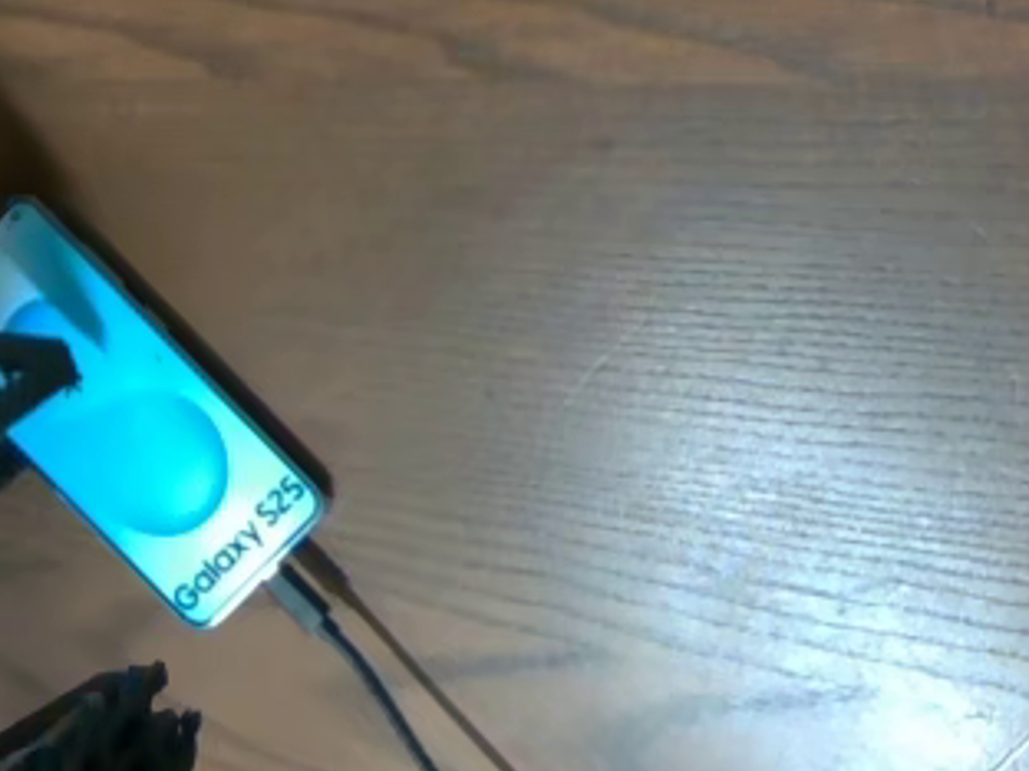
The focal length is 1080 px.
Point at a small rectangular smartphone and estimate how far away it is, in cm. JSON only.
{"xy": [146, 443], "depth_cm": 35.4}
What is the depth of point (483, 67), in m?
0.296
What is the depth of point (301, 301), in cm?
33.6
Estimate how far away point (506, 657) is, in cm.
35.5
